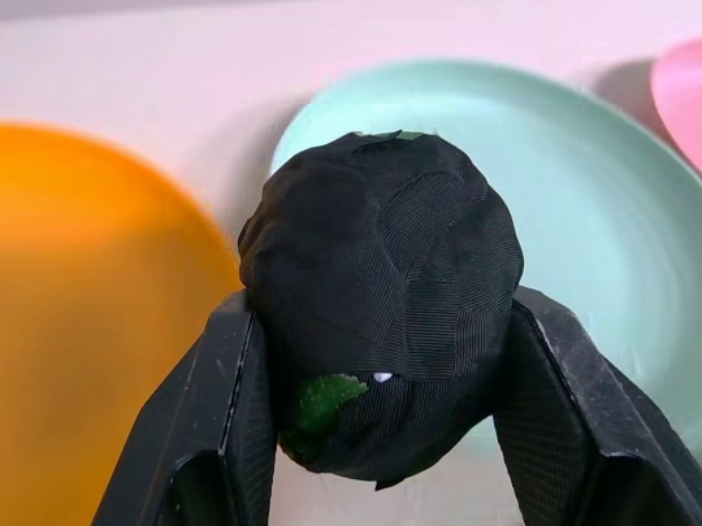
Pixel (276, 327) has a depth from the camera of 78 mm.
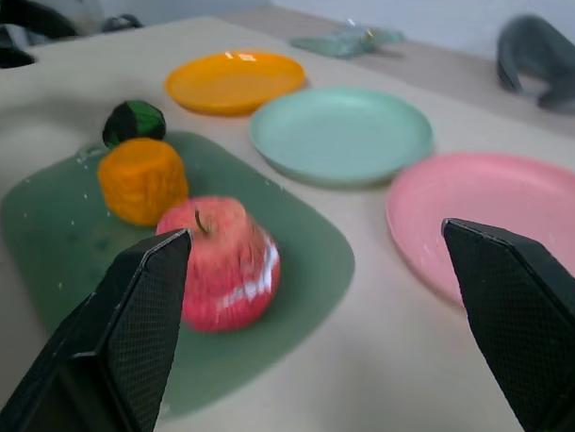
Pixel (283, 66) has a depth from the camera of 579 mm.
